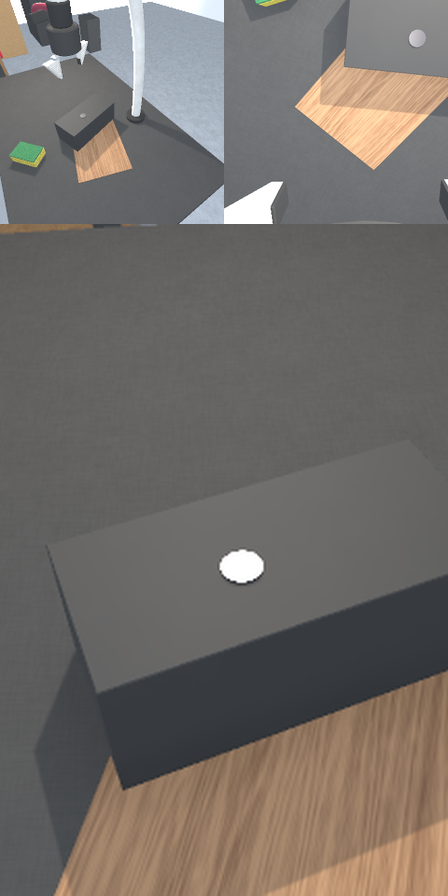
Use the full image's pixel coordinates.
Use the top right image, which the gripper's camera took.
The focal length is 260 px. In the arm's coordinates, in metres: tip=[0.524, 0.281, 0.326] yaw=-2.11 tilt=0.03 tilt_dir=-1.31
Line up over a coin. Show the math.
Coin: at (417, 38)
Going straight down, the gripper lands at: (358, 74)
Error right in the picture ≈ 0.083 m
Error up in the picture ≈ 0.065 m
Picture right, in the arm's axes = (cos(yaw), sin(yaw)) = (cos(-2.11), sin(-2.11)) = (-0.513, -0.858)
Picture up, in the arm's axes = (-sin(yaw), cos(yaw)) = (0.858, -0.513)
Move = error right × picture right + error up × picture up = 0.083 × (-0.513, -0.858) + 0.065 × (0.858, -0.513) = (0.013, -0.105) m
New position = tip + move = (0.524, 0.281) + (0.013, -0.105) = (0.537, 0.176) m
Distance to move = √(0.013² + (-0.105)²) = 0.106 m
Lined up to begin with (within 0.02 m)? 0.106 ≥ 0.02, so no
